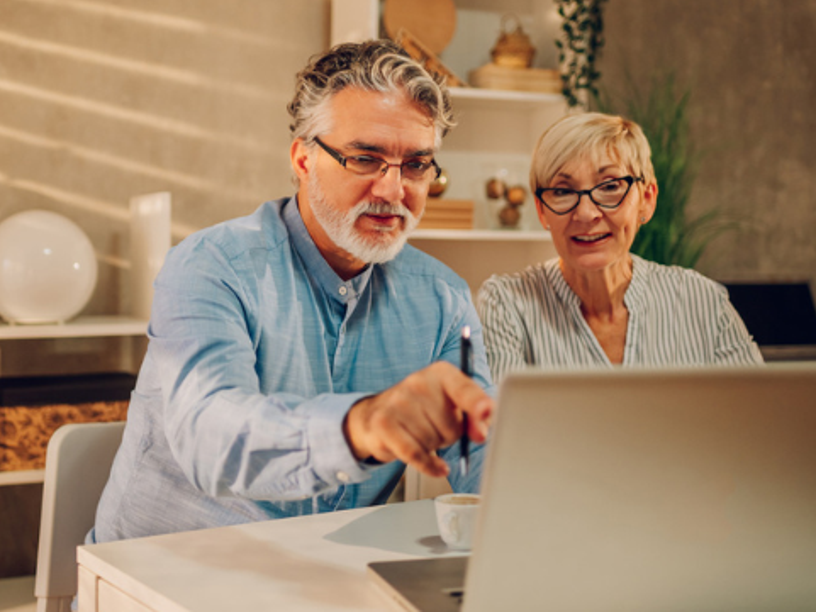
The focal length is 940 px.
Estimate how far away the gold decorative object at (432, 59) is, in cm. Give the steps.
Edges: (398, 30), (460, 86)
Physical size ≈ 26.6 cm
Size in the image = sqrt((460 - 398)^2 + (86 - 30)^2) = 84 px
Depth = focal length * physical size / size in the image = 940 * 26.6 / 84 = 297.7 cm
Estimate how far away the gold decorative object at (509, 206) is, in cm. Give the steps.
Edges: (502, 178), (502, 227)
Physical size ≈ 16.1 cm
Size in the image = 227 - 178 = 49 px
Depth = focal length * physical size / size in the image = 940 * 16.1 / 49 = 308.9 cm
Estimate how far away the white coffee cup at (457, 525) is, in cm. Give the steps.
Edges: (457, 493), (457, 549)
Physical size ≈ 6.7 cm
Size in the image = 549 - 493 = 56 px
Depth = focal length * physical size / size in the image = 940 * 6.7 / 56 = 112.5 cm
